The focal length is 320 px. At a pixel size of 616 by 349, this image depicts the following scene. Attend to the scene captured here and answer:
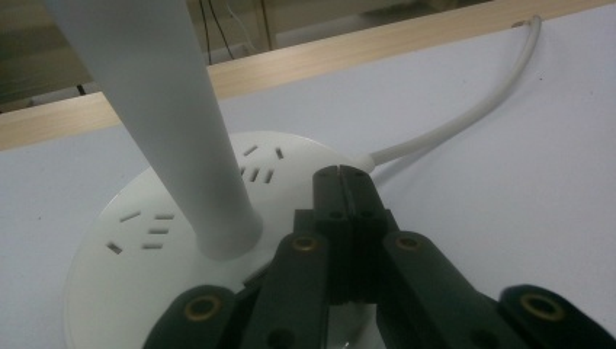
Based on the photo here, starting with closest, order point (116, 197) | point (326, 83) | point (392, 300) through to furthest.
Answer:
point (392, 300)
point (116, 197)
point (326, 83)

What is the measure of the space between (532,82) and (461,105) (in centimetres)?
5.9

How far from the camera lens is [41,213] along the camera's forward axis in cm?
17.0

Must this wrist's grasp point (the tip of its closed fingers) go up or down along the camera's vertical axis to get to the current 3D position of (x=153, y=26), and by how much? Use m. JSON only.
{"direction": "up", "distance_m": 0.035}

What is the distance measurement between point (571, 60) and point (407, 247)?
249mm

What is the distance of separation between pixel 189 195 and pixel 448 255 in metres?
0.107

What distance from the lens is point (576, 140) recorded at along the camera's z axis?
0.566 feet

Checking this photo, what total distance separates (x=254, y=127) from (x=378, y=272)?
14.8 cm

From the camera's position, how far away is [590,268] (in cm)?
12.5

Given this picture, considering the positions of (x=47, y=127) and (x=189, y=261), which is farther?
(x=47, y=127)

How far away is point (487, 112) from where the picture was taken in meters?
0.192

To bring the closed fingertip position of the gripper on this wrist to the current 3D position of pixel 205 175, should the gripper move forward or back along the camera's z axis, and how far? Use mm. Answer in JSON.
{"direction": "back", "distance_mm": 29}

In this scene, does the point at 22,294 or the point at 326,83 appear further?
the point at 326,83

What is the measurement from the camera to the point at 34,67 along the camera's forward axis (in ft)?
3.622

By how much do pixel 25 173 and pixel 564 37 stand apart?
39.6cm

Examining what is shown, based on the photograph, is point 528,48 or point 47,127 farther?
point 47,127

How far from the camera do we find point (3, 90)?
1.113 m

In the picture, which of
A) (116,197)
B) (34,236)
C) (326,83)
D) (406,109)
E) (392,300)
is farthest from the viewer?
(326,83)

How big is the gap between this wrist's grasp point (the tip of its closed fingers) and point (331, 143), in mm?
78

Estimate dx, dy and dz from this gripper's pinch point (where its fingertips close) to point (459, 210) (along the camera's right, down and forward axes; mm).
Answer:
(62, 9, 35)

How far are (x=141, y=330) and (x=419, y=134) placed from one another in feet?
0.536

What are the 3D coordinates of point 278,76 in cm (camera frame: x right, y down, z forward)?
(-2.7, -8.8, 28.2)

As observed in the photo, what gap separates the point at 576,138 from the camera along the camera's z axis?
0.173 meters

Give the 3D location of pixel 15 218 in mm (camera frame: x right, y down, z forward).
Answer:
(-158, 24, 169)

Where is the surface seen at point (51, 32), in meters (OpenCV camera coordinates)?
(-0.866, -0.479, 1.055)

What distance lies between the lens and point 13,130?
262mm

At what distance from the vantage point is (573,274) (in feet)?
0.407
